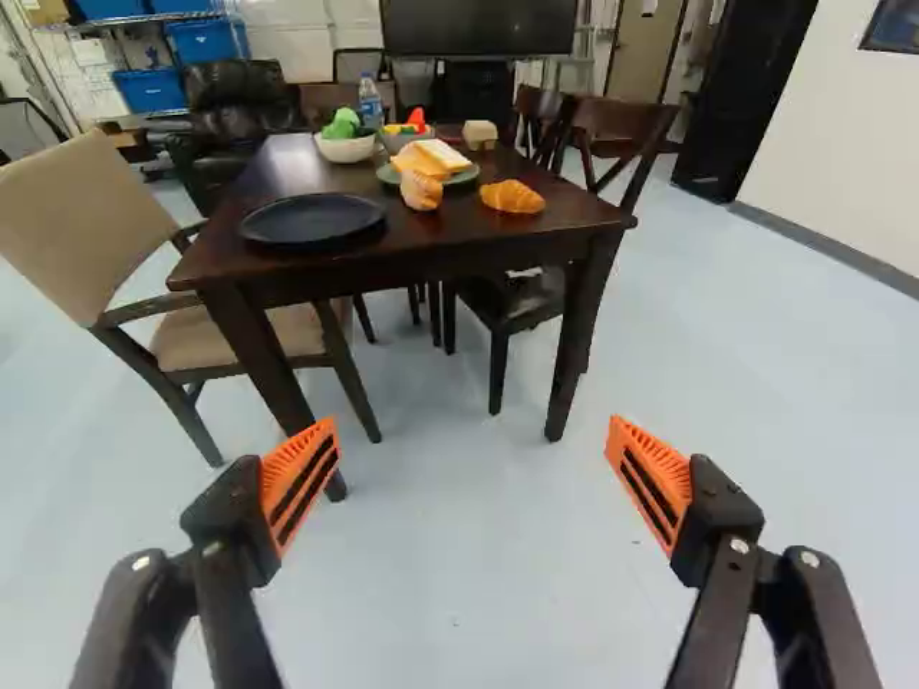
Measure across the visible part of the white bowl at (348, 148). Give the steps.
Real size ≈ 14.4 cm
Opposite edges: (317, 147), (373, 149)
Size in the image = √((373 - 317)² + (149 - 147)²) = 56 px
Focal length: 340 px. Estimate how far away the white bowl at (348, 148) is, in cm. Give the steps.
Distance from the camera = focal length × real size / size in the image = 340 × 14.4 / 56 = 87.4 cm
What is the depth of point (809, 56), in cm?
212.3
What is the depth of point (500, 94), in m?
3.21
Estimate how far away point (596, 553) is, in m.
0.88
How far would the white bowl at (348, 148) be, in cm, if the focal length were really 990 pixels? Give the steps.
Distance from the camera = focal length × real size / size in the image = 990 × 14.4 / 56 = 254.6 cm
